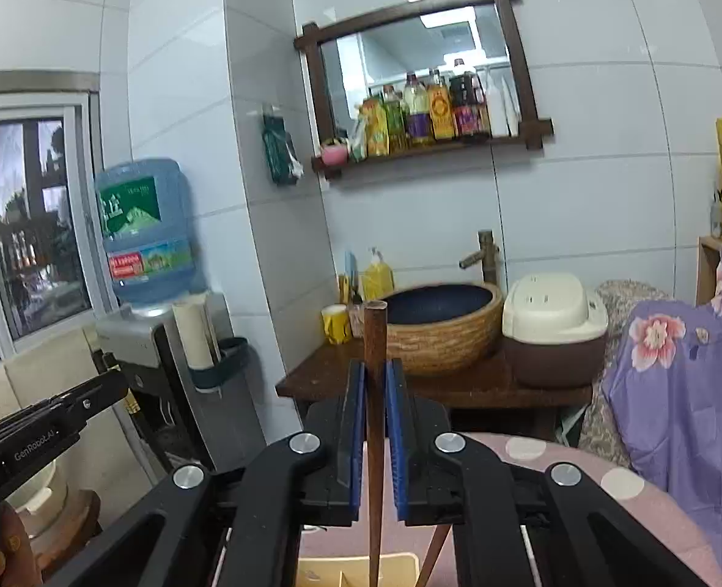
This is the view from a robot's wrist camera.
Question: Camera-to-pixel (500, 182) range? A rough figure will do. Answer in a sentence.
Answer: It's about 41 inches away.

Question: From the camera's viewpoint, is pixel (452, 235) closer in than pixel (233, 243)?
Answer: No.

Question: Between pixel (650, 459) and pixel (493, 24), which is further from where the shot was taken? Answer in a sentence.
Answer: Pixel (493, 24) is further.

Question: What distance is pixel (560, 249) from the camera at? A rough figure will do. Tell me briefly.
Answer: Somewhere near 41 inches.

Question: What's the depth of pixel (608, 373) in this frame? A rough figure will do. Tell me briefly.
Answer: Roughly 26 inches.

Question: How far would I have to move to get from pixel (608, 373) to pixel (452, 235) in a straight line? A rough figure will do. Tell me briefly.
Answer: About 26 inches.

